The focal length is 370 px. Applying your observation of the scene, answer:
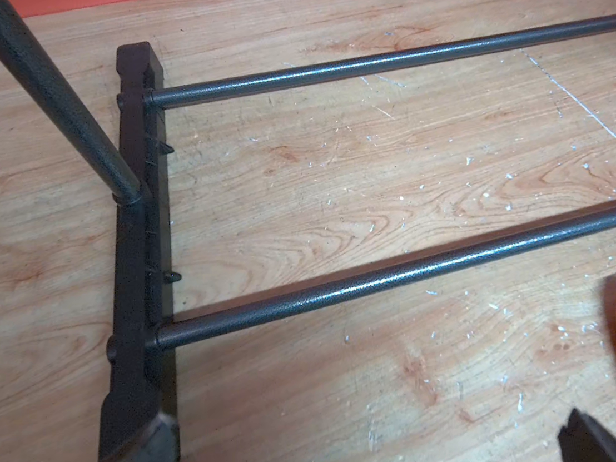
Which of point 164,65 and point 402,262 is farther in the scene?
point 164,65

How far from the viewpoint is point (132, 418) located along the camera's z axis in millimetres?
195

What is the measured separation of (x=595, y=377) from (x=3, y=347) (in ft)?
1.143

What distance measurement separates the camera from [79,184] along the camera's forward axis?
30.2 cm

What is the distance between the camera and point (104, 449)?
0.621 feet

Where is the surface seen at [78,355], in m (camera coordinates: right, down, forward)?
(-0.131, 0.068, 0.239)

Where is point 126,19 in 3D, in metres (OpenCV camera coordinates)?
(-0.179, -0.200, 0.401)

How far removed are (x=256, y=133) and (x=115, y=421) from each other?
0.677ft

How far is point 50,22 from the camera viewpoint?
0.405 m

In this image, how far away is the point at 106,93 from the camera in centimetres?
34.9

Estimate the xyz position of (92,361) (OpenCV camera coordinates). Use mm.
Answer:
(-122, 71, 237)

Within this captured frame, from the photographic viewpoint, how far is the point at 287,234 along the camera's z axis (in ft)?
0.871

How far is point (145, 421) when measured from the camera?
0.636 ft

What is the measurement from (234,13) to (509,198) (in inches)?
12.65

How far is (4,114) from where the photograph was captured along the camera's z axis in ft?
1.132

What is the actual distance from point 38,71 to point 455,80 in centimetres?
29.8

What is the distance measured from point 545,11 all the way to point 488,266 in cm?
30.2

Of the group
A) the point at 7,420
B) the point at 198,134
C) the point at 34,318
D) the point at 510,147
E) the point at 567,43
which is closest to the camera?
the point at 7,420

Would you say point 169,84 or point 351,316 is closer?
point 351,316

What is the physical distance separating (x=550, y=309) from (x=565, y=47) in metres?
0.265

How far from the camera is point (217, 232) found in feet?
0.890

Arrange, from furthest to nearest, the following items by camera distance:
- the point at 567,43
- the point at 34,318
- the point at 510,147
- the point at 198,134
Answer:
the point at 567,43 > the point at 198,134 > the point at 510,147 > the point at 34,318

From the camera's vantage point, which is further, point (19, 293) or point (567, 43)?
point (567, 43)
